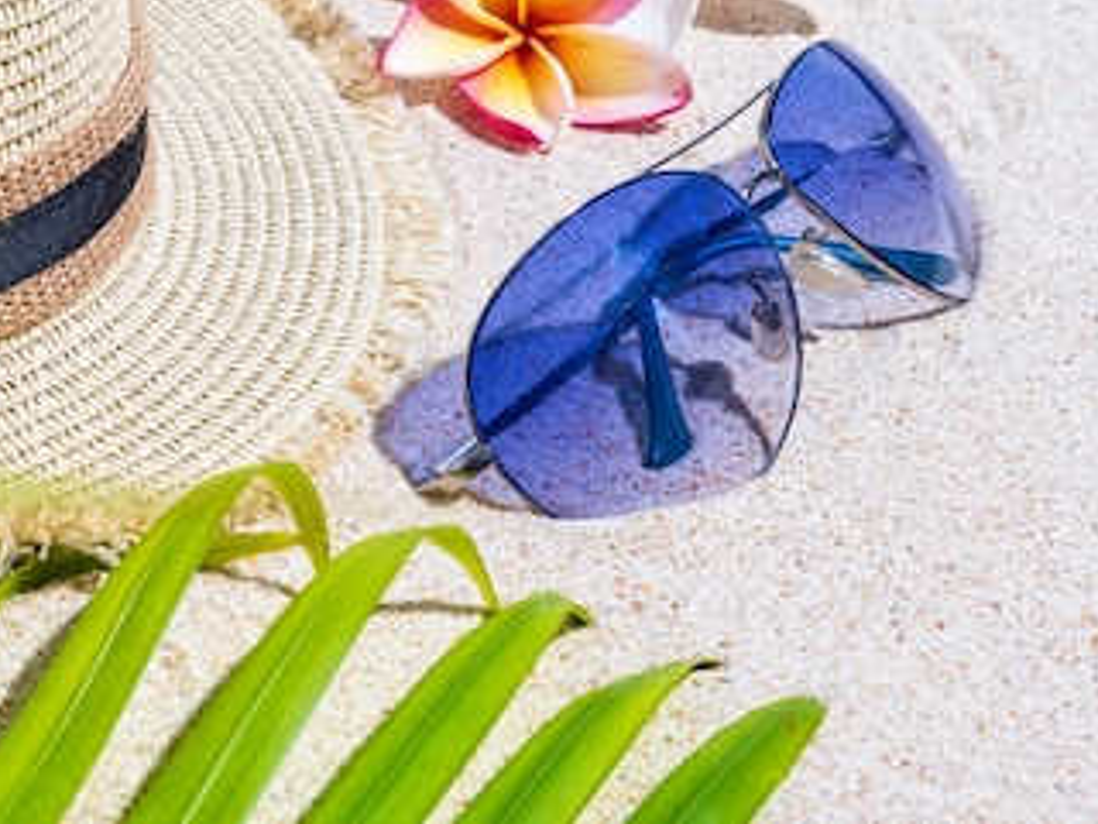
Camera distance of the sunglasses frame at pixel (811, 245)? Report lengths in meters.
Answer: 0.72 m.
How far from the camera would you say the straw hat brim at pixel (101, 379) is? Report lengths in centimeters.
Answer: 68 cm.
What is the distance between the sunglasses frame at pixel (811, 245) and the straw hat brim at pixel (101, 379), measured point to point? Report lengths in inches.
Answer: 5 in.
